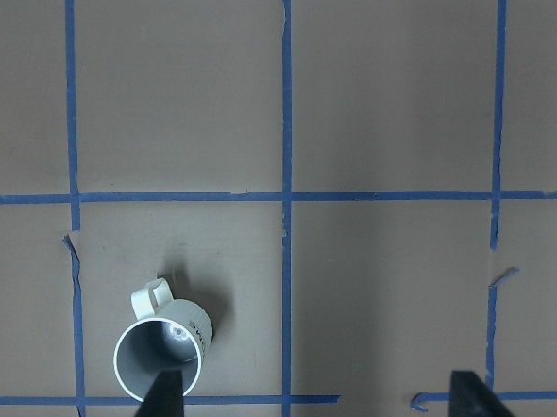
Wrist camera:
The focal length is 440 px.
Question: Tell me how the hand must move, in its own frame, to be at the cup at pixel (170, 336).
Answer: 138 mm to the left, 108 mm down, 335 mm forward.

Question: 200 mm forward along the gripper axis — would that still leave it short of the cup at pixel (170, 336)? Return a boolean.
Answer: True

